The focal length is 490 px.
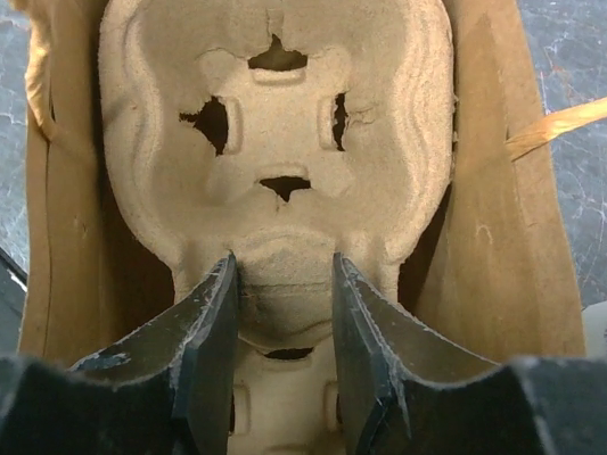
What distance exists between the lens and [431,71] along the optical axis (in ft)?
0.486

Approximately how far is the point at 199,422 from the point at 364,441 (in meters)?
0.028

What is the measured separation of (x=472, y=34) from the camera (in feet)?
0.466

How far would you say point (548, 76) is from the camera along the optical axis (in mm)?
404

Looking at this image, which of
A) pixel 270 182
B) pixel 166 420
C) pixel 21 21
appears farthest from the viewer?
pixel 21 21

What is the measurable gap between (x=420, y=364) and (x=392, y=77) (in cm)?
10.3

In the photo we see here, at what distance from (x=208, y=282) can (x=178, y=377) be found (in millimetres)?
54

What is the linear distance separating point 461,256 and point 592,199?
11.57 inches

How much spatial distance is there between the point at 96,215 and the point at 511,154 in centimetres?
11.7

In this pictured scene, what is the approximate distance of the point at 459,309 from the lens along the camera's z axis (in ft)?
0.495

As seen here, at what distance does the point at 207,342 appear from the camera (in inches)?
3.45

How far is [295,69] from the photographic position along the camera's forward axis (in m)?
0.171

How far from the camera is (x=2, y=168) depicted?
1.305 ft

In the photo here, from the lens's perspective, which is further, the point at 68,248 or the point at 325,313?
the point at 325,313

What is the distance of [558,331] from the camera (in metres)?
0.112

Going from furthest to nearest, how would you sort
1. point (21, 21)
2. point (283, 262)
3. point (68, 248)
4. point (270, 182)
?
point (21, 21), point (270, 182), point (283, 262), point (68, 248)

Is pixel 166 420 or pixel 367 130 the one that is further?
pixel 367 130

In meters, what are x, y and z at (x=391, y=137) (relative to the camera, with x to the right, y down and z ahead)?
(0.027, -0.028, 0.153)

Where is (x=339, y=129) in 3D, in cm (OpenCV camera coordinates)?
(1.3, -3.5, 17.4)

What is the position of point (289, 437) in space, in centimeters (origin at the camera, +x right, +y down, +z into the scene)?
(-0.5, 6.8, 16.1)

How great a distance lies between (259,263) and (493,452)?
0.378 ft

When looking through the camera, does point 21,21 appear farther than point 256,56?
Yes

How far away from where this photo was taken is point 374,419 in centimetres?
7.6
